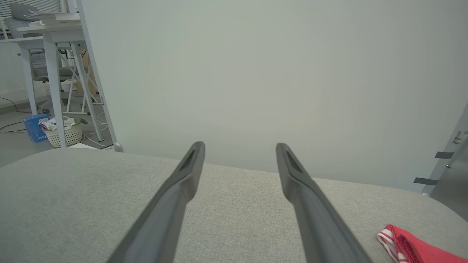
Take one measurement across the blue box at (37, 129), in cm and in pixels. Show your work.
Actual span: about 22.6 cm
Edge pixels: (34, 115), (41, 141)
Span in the image = sqrt((41 - 34)^2 + (141 - 115)^2) = 27 px
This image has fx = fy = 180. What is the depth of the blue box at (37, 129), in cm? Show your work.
Distance = focal length * actual span / span in the image = 180 * 22.6 / 27 = 150.7 cm
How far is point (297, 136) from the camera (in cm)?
56.4
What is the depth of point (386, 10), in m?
0.391
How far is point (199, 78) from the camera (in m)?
0.586
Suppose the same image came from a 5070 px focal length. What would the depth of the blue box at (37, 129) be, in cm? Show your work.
Distance = focal length * actual span / span in the image = 5070 * 22.6 / 27 = 4243.8 cm
